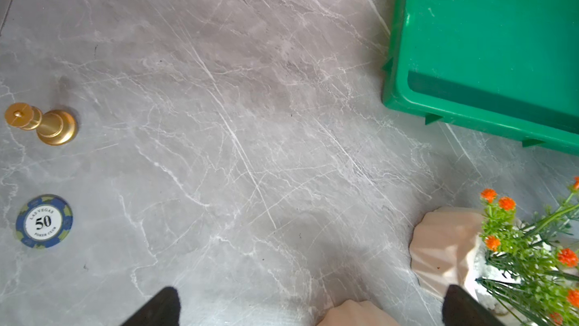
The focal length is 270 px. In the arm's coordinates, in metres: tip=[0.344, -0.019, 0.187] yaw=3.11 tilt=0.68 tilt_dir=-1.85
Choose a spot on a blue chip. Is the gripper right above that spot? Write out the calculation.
Blue chip: pixel (44, 221)
Where the gripper would land: (279, 237)
Error right in the picture ≈ -0.197 m
Error up in the picture ≈ 0.018 m
Picture right, in the arm's axes = (cos(yaw), sin(yaw)) = (cos(3.11), sin(3.11)) = (-1.000, 0.032)
Picture up, in the arm's axes = (-sin(yaw), cos(yaw)) = (-0.032, -1.000)
Move = error right × picture right + error up × picture up = -0.197 × (-1.000, 0.032) + 0.018 × (-0.032, -1.000) = (0.196, -0.024) m
Target = tip + move = (0.344, -0.019) + (0.196, -0.024) = (0.540, -0.043) m
Length of the move = √(0.196² + (-0.024)²) = 0.197 m
Lined up (within 0.02 m)? 0.197 ≥ 0.02, so no
